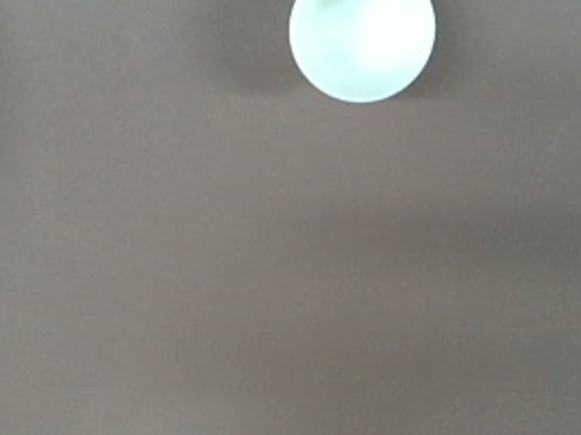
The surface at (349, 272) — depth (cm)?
57.3 cm
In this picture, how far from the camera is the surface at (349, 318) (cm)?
58.2 cm
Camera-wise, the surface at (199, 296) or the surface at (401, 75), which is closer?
the surface at (401, 75)
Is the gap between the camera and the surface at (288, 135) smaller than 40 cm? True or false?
false
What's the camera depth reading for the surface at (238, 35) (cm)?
52.8 cm
